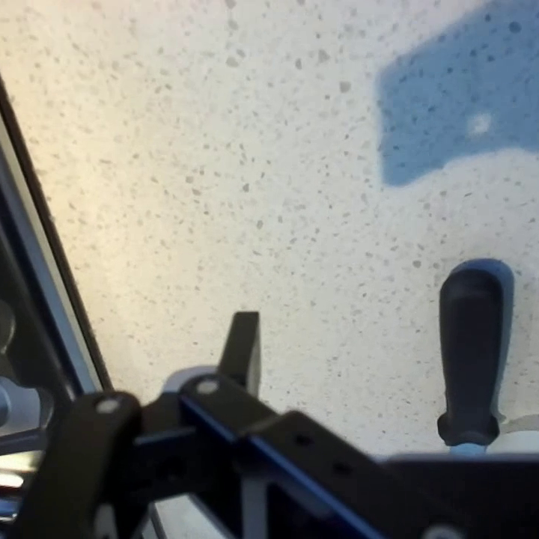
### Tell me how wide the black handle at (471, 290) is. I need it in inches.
1.1 inches

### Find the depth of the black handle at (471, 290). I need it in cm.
24.8 centimeters

